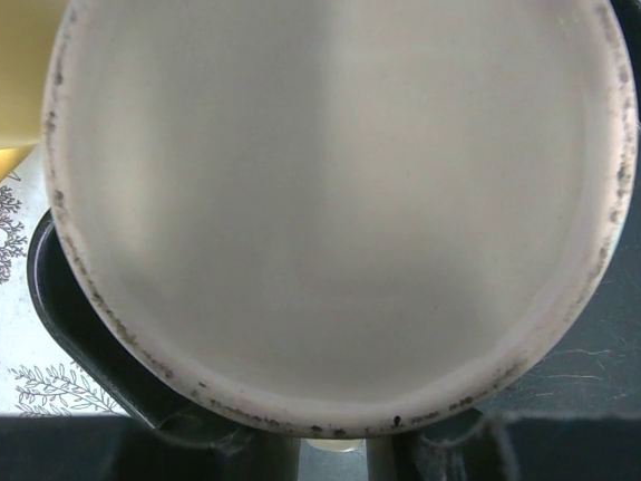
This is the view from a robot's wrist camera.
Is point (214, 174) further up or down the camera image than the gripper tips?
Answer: Up.
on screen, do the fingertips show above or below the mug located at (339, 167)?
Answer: Below.
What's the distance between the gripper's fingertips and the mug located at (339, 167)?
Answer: 2.8 inches.
